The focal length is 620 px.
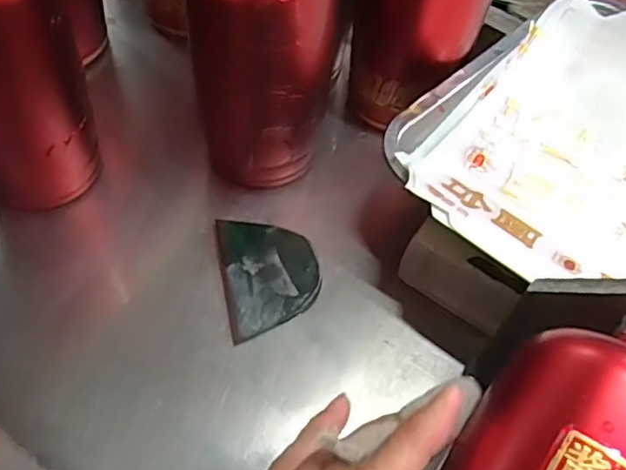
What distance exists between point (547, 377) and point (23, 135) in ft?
0.980

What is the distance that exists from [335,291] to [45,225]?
7.47 inches

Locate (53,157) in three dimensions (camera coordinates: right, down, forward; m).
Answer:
(-0.156, -0.047, 0.373)

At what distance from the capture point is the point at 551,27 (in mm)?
450

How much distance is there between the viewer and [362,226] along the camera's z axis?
416 millimetres

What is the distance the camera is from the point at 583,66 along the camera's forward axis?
1.440 ft

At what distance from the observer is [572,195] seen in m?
0.385

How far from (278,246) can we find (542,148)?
0.593 feet

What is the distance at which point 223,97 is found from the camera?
37.9cm

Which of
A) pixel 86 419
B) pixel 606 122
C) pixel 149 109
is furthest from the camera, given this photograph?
pixel 149 109

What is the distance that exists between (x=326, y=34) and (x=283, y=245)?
12.9 centimetres

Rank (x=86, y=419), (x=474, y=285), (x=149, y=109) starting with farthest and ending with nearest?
(x=149, y=109) > (x=474, y=285) > (x=86, y=419)

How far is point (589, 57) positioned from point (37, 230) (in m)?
0.393

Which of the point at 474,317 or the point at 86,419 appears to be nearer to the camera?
the point at 86,419

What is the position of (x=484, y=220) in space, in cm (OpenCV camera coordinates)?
(9.3, -0.8, 33.8)

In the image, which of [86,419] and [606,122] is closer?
[86,419]

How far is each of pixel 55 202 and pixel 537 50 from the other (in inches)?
13.43

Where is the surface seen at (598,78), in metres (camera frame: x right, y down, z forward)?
(0.197, -0.108, 0.434)

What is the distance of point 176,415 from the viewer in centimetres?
34.1

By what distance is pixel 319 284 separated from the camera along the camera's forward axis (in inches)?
15.02

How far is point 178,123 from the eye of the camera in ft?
1.644

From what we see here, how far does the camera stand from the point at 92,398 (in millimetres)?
345

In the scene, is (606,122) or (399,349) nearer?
(399,349)
